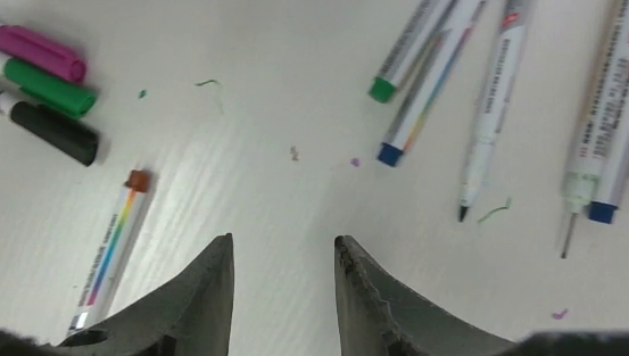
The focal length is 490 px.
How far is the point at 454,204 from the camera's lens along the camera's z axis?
0.694 ft

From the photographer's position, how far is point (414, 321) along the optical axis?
0.083m

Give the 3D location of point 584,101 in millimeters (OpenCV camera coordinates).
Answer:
(112, -32, 210)

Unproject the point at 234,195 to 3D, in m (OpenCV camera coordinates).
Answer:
(-0.035, 0.008, 0.215)

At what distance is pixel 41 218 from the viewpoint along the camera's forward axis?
0.715 ft

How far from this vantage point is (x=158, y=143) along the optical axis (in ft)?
0.710

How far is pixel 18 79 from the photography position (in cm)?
20.9

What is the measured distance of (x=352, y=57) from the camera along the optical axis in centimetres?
21.3

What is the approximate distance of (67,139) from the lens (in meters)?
0.208

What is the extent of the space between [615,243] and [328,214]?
0.120 meters

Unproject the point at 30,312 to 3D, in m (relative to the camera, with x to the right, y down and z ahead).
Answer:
(-0.131, 0.062, 0.218)

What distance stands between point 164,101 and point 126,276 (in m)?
0.081

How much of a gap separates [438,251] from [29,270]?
0.185 metres

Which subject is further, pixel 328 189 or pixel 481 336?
pixel 328 189

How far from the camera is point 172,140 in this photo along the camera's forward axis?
8.51 inches

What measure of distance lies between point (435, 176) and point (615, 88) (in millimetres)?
78

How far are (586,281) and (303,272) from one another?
119mm

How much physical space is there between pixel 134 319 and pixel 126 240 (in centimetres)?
14.3

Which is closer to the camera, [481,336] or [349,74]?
[481,336]

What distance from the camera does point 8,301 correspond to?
218 mm

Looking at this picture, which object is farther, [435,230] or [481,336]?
[435,230]
